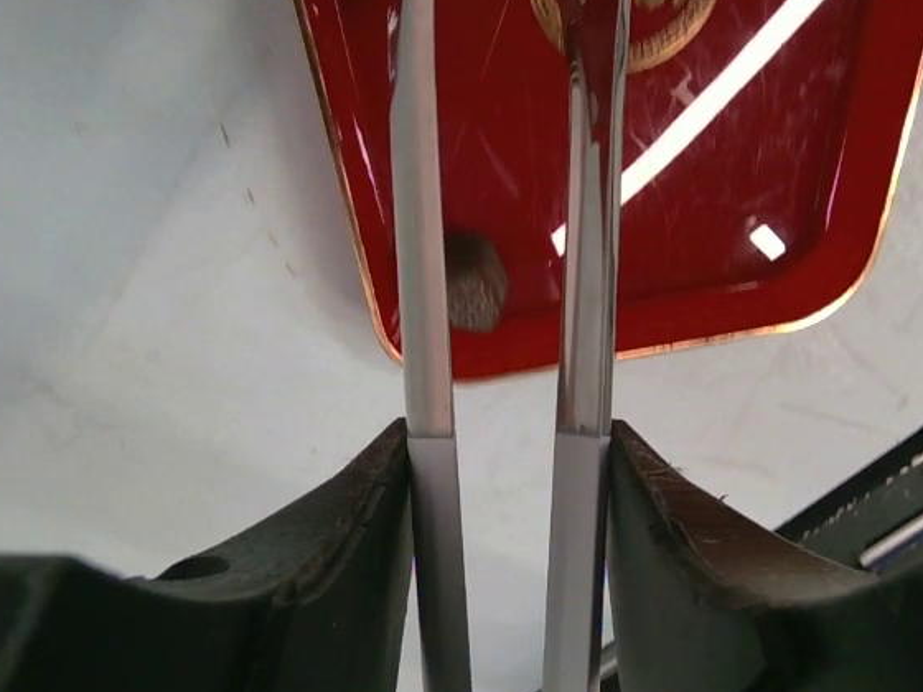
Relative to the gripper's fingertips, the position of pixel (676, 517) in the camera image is lower.
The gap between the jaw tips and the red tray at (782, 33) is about 5.8 inches.
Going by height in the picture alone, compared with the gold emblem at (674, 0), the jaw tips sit lower.
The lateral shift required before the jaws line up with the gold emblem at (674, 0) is 1.8 inches right.
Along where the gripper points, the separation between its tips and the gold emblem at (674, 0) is 4.6 inches.
